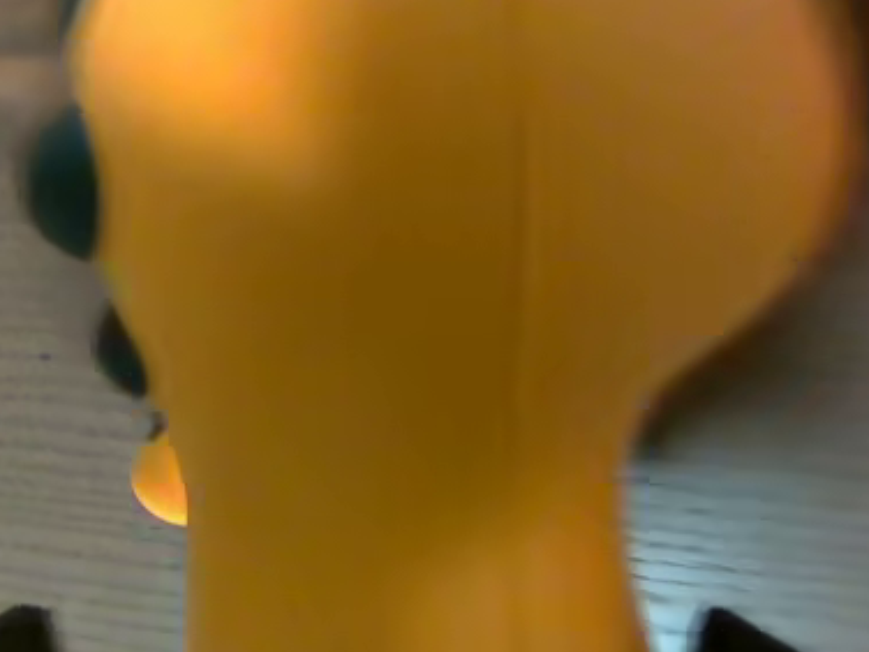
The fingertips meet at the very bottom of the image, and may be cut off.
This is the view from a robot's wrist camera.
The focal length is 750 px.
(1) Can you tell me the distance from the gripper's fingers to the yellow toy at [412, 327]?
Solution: 0.054m.
